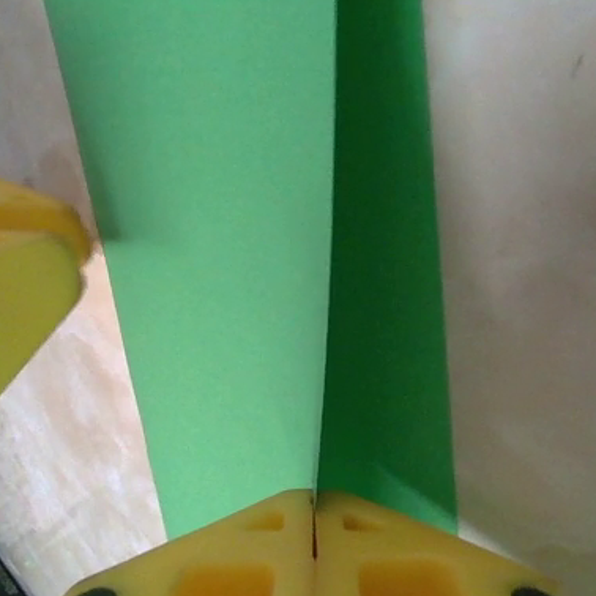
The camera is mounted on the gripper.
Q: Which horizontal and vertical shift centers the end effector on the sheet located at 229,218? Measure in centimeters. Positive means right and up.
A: [-1.5, +3.5]
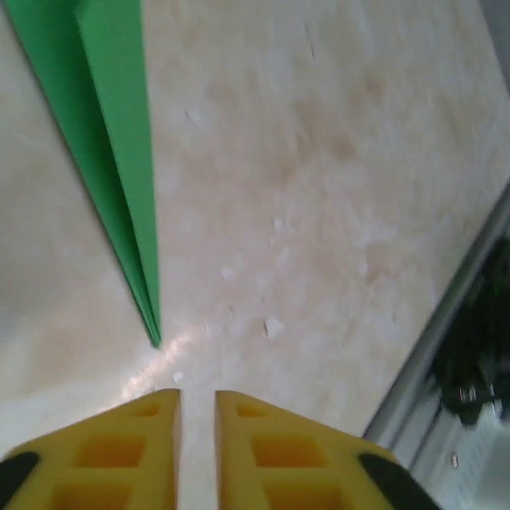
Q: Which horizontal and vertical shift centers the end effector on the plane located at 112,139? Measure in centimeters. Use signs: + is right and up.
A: [-3.2, +4.4]
